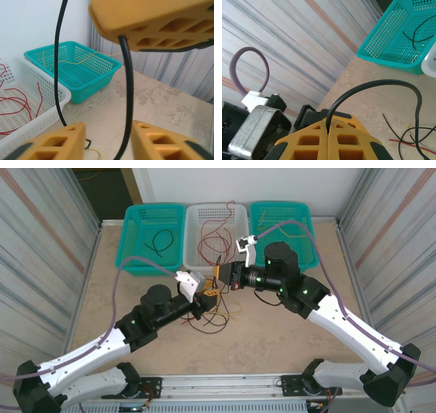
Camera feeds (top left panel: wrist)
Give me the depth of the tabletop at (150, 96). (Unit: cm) 55.4
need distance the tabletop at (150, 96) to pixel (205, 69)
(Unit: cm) 28.1
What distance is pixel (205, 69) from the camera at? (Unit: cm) 57.7
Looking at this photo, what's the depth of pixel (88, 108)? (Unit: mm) 466
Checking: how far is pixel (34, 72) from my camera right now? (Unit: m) 0.457
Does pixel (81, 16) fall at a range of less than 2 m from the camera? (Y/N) Y
